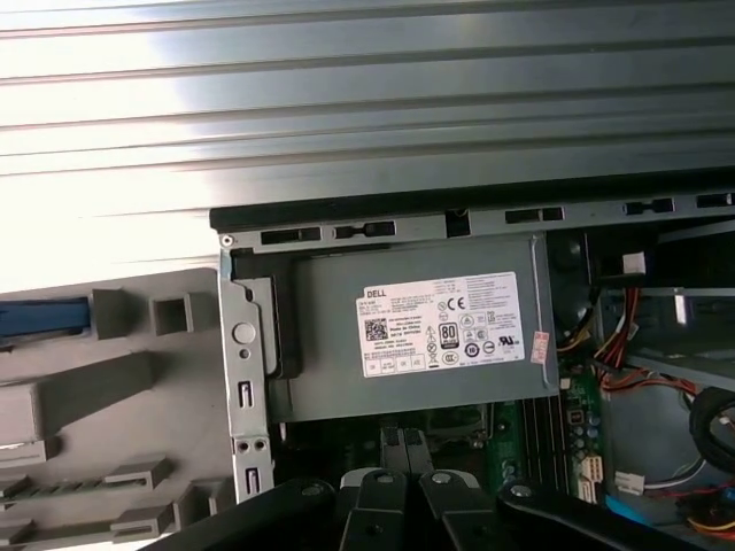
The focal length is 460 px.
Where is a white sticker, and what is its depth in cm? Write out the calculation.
Location: (457, 321)
Opposite edges: (360, 333), (519, 315)
Span in pixels = √((519 − 360)² + (333 − 315)²) = 160 px
Actual span ≈ 7.7 cm
Depth = focal length × actual span / span in pixels = 460 × 7.7 / 160 = 22.1 cm
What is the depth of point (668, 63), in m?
0.39
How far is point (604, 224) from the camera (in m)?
0.21
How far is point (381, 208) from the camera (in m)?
0.21
